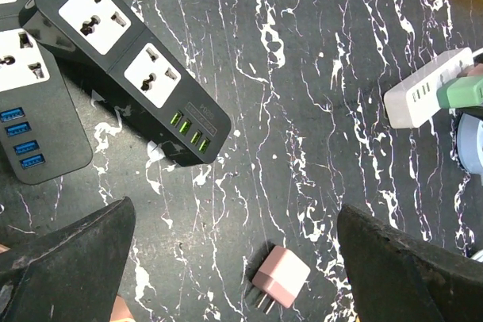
Query: If the gripper moves right in the camera's view, relative to the white power strip seen at 411,99 is it heading toward it or away from it?
(a) away from it
(b) toward it
Result: b
Query: In a pixel editor, which arrow, right or left, would you hold to drag a marker placed on the white power strip seen at 411,99 over to the pink plug seen at 282,272?
(a) left
(b) right
Result: a
Query: Which side of the black power strip seen at 77,17, left or right in the camera view, faces away from the green plug seen at 467,91?
(a) right
(b) left
Result: b
Query: In this photo, which way should my eyes move to go from the black power strip seen at 77,17 to the green plug seen at 467,91, right or left?
(a) left
(b) right
Result: b
Query: In a camera frame with z pointing forward, is the z-offset from the pink plug seen at 282,272 to the black power strip seen at 77,17 negative or positive?
(a) negative
(b) positive
Result: a
Query: In a y-up frame laid over the photo, is the y component of the offset vector from the white power strip seen at 411,99 toward the black power strip seen at 77,17 positive or negative?
(a) negative
(b) positive
Result: b
